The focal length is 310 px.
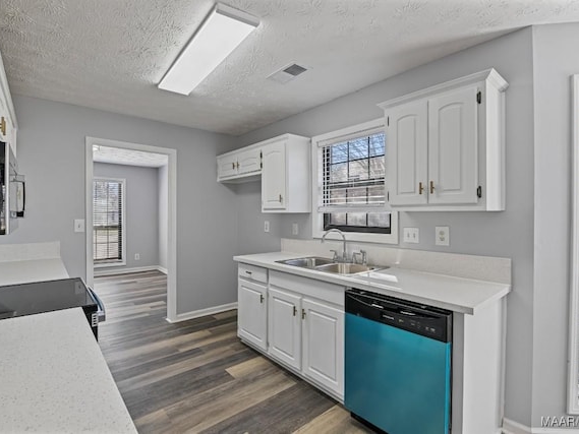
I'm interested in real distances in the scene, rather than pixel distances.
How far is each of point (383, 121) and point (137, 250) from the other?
614cm

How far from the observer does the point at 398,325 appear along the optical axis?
5.75ft

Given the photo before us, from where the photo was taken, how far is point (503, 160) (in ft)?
6.28

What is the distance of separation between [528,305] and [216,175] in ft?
11.2

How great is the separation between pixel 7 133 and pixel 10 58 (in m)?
0.52

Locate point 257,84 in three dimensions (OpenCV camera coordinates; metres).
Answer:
(-0.27, -1.12, 2.65)

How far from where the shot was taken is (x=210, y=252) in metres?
4.05

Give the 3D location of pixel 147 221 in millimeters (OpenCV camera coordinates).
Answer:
(-3207, 92, 6970)

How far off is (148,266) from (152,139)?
13.9 ft

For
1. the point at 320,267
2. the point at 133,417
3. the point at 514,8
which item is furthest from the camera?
the point at 320,267

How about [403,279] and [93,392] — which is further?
[403,279]

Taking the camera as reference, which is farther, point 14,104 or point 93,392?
point 14,104

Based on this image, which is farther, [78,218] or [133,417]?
[78,218]

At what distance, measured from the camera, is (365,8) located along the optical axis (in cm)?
168

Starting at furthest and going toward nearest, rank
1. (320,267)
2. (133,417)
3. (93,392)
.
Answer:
(320,267), (133,417), (93,392)

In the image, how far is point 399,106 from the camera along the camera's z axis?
2.15 metres

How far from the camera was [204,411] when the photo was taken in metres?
2.09

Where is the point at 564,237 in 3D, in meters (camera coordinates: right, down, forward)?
(1.54, 0.11, 1.81)

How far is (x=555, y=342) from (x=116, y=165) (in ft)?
23.7

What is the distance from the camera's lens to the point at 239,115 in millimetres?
3443

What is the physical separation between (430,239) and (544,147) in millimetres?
836

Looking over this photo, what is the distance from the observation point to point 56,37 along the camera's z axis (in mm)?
1892

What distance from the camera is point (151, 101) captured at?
298 cm
